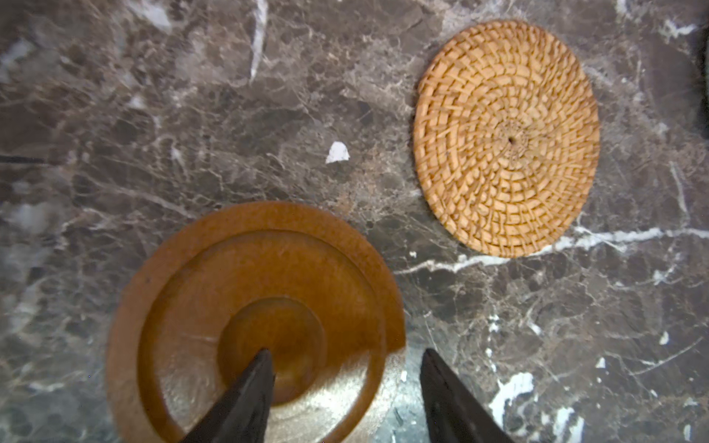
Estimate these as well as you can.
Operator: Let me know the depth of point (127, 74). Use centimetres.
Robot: 9cm
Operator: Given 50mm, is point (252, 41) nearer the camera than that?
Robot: no
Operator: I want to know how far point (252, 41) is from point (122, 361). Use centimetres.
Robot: 12cm
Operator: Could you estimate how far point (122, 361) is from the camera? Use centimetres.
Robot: 9cm
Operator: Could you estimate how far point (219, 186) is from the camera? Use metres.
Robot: 0.10m
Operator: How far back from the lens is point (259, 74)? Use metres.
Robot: 0.10m
